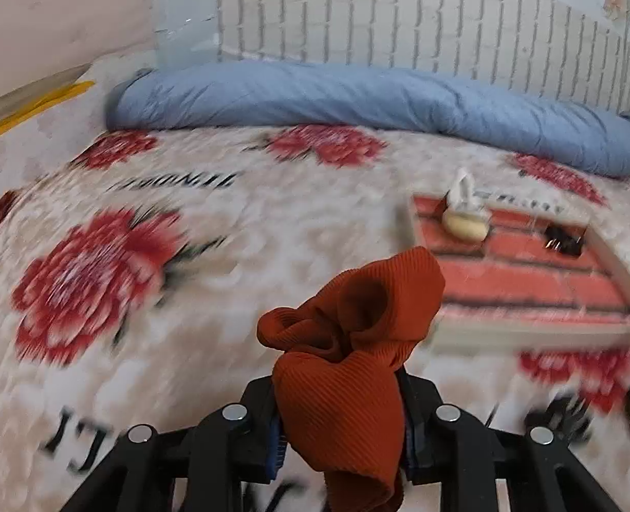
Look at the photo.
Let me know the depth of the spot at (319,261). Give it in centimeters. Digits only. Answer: 32.8
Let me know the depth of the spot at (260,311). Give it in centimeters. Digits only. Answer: 27.2
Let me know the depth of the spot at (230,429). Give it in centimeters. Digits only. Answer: 6.8
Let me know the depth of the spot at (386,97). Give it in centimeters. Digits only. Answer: 70.6
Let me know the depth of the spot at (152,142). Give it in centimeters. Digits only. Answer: 74.0
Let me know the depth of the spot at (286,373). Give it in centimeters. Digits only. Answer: 8.4
